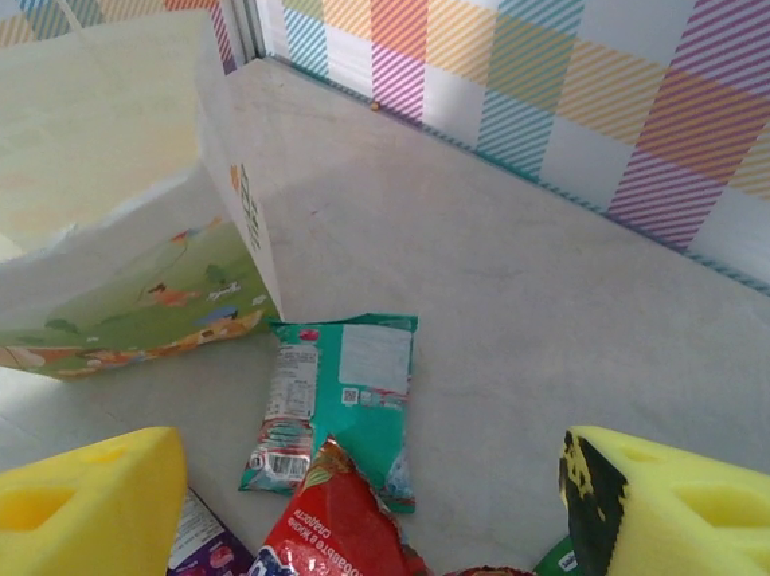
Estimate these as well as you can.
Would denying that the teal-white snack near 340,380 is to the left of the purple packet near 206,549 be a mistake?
no
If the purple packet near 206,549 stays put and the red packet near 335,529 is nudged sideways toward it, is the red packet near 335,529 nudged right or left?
left
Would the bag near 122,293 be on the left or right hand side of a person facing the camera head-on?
right
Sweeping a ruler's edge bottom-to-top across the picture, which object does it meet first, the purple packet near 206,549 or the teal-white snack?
the purple packet
